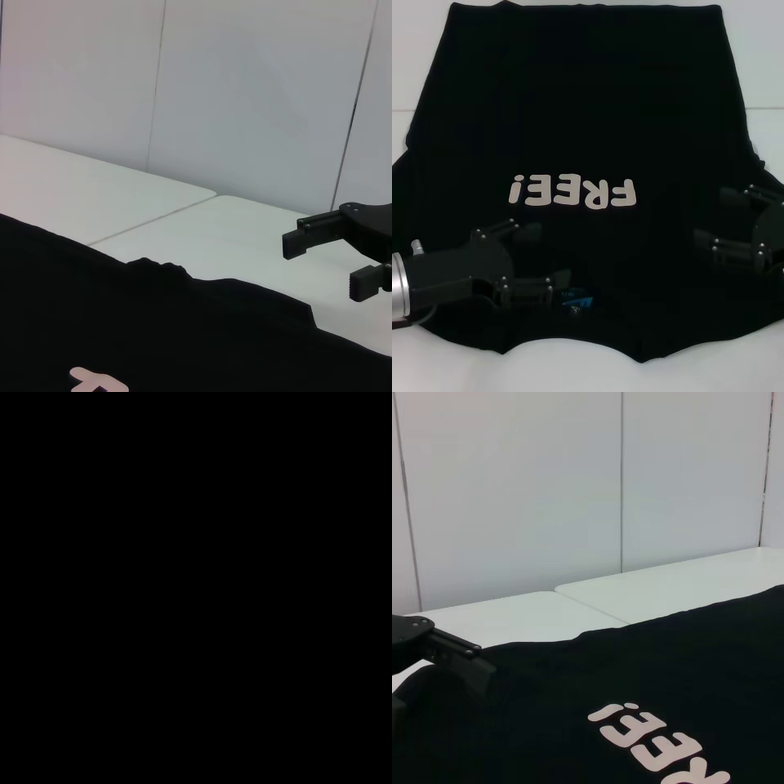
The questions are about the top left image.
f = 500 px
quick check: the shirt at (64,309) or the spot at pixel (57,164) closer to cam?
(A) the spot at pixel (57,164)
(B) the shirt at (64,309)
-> B
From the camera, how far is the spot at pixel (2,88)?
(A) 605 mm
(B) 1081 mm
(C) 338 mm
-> B
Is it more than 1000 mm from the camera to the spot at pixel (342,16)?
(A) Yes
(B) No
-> B
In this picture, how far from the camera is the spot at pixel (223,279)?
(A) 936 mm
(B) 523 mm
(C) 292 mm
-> B
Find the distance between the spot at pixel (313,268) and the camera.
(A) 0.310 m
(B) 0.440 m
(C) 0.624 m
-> C
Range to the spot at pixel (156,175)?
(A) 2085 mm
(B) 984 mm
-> B
